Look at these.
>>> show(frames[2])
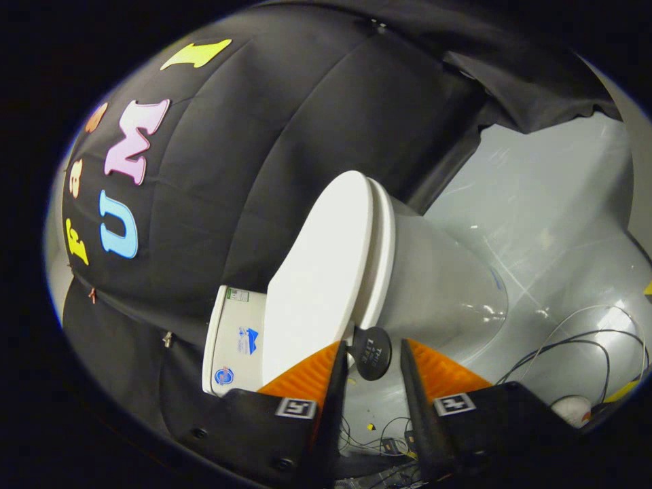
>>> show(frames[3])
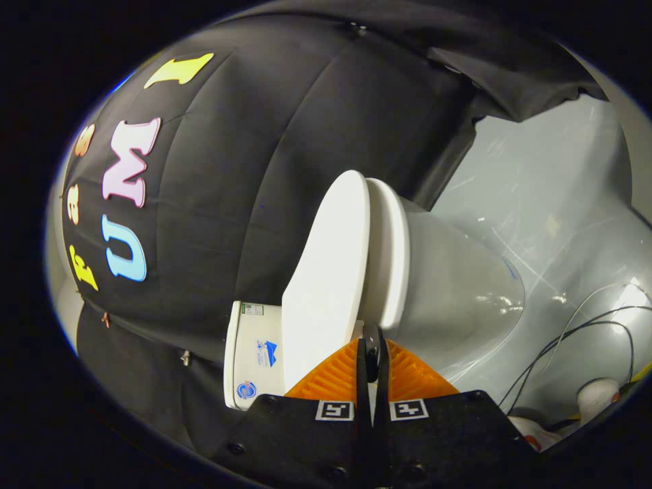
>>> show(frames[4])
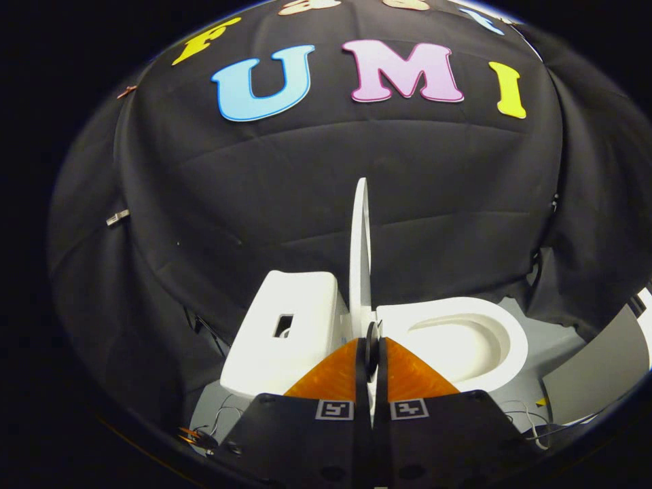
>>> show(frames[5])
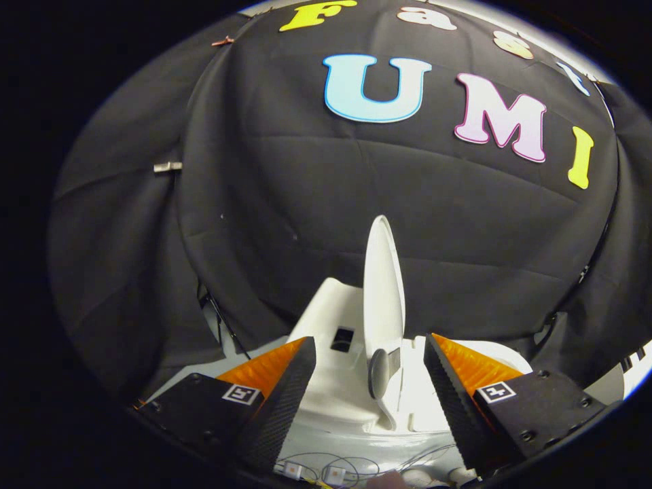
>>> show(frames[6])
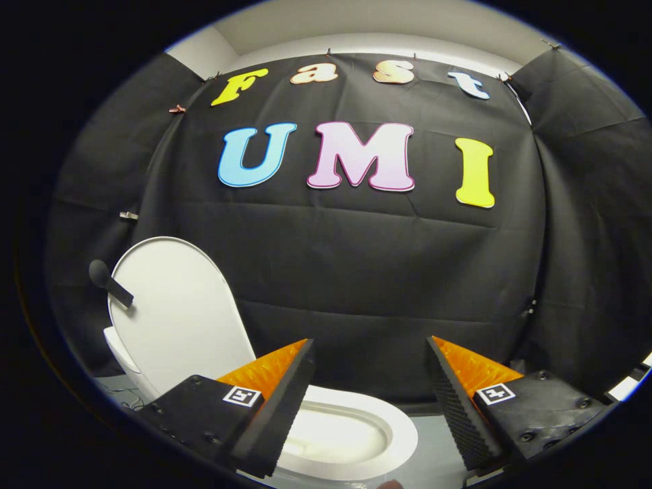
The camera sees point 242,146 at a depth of 0.796 m.
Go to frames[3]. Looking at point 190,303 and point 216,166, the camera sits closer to point 216,166.
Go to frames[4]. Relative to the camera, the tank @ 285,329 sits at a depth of 0.410 m.
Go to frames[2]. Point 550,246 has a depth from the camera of 0.287 m.
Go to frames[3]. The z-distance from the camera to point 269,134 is 0.562 m.
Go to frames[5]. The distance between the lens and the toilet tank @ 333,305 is 0.463 m.
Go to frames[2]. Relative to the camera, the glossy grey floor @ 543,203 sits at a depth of 0.324 m.
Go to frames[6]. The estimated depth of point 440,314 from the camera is 0.637 m.
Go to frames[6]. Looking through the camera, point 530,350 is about 0.486 m away.
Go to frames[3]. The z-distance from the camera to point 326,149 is 0.606 m.
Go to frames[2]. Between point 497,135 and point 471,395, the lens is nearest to point 471,395.
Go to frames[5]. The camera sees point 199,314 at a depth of 0.874 m.
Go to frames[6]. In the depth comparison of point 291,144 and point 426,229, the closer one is point 426,229.
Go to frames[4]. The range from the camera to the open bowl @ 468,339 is 0.495 m.
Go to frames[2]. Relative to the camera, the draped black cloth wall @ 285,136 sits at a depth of 0.572 m.
